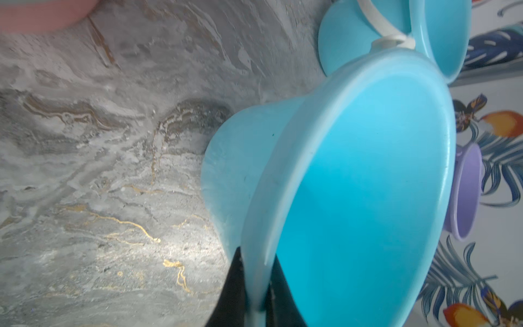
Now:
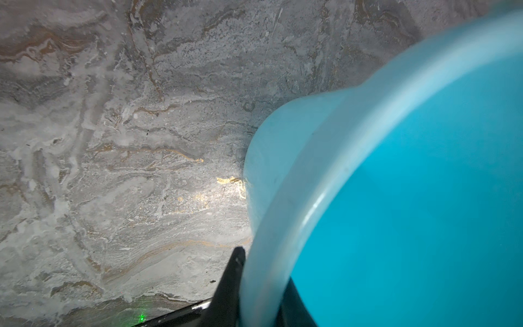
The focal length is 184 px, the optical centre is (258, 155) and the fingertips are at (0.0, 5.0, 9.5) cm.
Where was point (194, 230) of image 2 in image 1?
[115, 312]
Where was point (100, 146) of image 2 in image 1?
[73, 204]
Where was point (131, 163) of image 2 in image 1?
[93, 227]
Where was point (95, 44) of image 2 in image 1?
[123, 130]
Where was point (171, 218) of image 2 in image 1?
[98, 294]
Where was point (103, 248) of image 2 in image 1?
out of view
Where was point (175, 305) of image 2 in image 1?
out of view
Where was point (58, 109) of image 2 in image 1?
[55, 163]
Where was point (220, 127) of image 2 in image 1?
[186, 217]
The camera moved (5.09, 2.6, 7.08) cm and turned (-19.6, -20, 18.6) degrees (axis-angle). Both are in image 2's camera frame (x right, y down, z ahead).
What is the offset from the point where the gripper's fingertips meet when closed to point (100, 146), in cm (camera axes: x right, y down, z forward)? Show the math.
Same point in image 1: (73, 204)
Lens distortion: small
Without the rotation = (73, 204) rotated by (19.6, 20, -18.6) degrees = (186, 170)
Shift in x = 186 − 100 = 86 px
Pixels from centre = 186 − 258 = -72 px
Depth = (focal length × move right − pixels from centre × move ahead) ÷ shift = (184 × 5.09 − (-72) × 7.08) ÷ 86 = (936.56 − (-509.76)) ÷ 86 = 1446.32 ÷ 86 = 16.8 cm
Right of the camera = (x − centre x) × depth ÷ focal length = (100 − 258) × 16.8 ÷ 184 = -14.4 cm
Down from the camera = (y − centre y) × depth ÷ focal length = (146 − 155) × 16.8 ÷ 184 = -0.8 cm
Offset = (right, down, depth) − fingertips = (-14.4, -0.8, 16.8) − (0.0, 5.0, 9.5) = (-14.4, -5.8, 7.3) cm
Is that point where the fingertips would close? no
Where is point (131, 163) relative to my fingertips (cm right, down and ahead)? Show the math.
Same point in image 1: (93, 227)
Lens distortion: small
Without the rotation = (93, 227) rotated by (19.6, 20, -18.6) degrees = (206, 182)
Shift in x = 206 − 131 = 75 px
Pixels from centre = 206 − 258 = -52 px
Depth = (focal length × move right − pixels from centre × move ahead) ÷ shift = (184 × 5.09 − (-52) × 7.08) ÷ 75 = (936.56 − (-368.16)) ÷ 75 = 1304.72 ÷ 75 = 17.4 cm
Right of the camera = (x − centre x) × depth ÷ focal length = (131 − 258) × 17.4 ÷ 184 = -12.0 cm
Down from the camera = (y − centre y) × depth ÷ focal length = (163 − 155) × 17.4 ÷ 184 = 0.8 cm
Offset = (right, down, depth) − fingertips = (-12.0, 0.8, 17.4) − (0.0, 5.0, 9.5) = (-12.0, -4.2, 7.9) cm
Is that point where the fingertips would close? no
